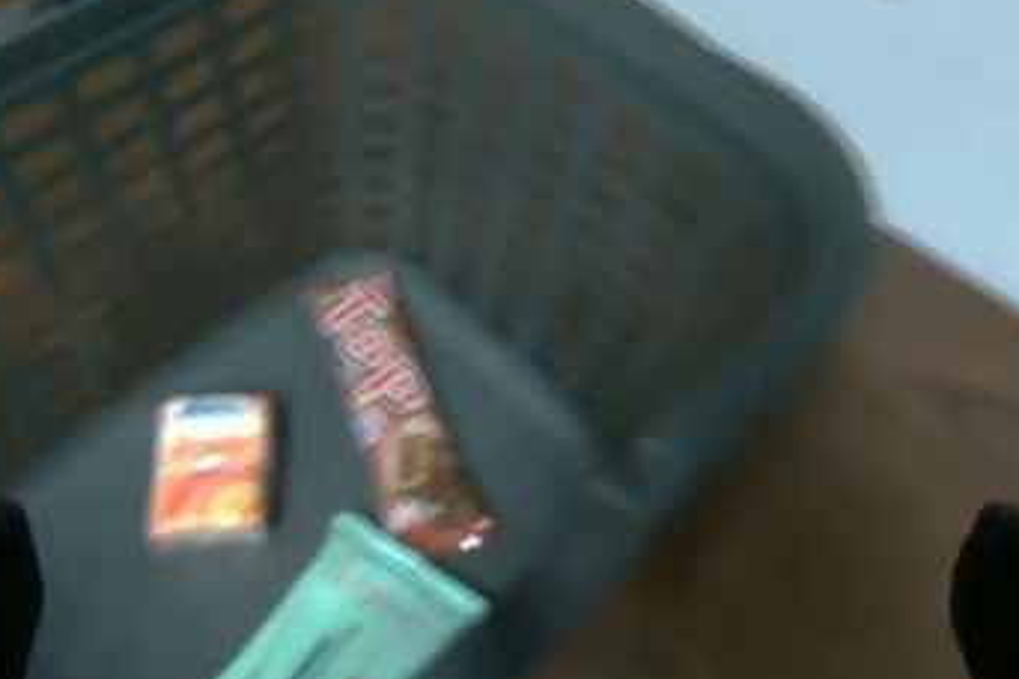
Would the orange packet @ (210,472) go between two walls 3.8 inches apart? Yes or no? Yes
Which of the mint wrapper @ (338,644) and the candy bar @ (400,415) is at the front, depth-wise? The mint wrapper
